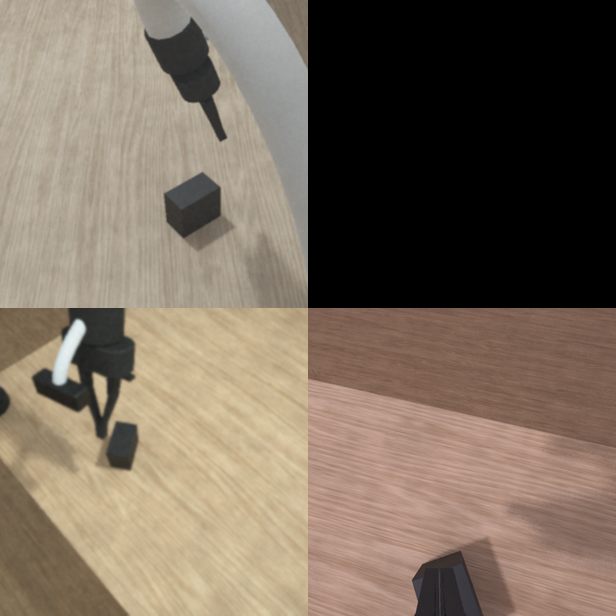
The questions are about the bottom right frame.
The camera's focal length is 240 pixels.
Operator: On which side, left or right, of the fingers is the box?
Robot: right
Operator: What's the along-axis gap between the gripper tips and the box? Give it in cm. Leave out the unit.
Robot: 7.0
